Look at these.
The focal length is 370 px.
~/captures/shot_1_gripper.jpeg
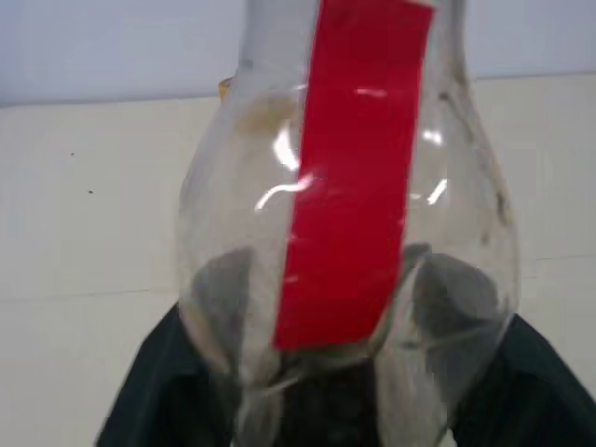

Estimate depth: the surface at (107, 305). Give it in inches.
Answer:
roughly 7.5 in
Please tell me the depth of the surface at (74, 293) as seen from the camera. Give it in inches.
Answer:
roughly 7.9 in
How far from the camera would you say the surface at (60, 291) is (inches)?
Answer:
roughly 8.0 in
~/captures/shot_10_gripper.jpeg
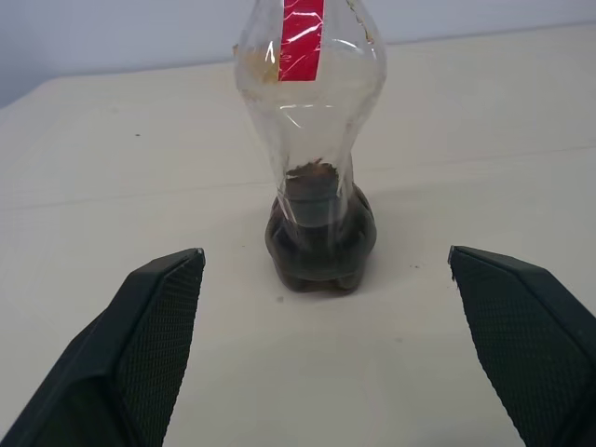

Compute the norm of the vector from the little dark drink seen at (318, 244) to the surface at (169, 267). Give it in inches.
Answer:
roughly 3.5 in
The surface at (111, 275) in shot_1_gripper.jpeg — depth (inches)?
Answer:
roughly 8.3 in
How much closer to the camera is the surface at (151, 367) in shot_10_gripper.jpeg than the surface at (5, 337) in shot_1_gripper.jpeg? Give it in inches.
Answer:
4.3 in
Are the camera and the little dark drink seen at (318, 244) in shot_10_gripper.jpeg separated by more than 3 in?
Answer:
yes
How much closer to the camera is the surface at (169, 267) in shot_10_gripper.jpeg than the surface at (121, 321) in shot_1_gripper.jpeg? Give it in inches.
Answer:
4.0 in
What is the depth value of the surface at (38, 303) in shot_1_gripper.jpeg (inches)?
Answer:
roughly 7.7 in
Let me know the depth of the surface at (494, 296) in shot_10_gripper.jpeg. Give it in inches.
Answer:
roughly 3.2 in
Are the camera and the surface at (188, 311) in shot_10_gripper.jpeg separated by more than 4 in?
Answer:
no
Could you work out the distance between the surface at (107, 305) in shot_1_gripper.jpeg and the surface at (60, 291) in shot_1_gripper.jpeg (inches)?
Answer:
roughly 1.3 in
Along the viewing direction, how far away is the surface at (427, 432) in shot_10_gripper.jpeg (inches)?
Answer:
roughly 3.9 in
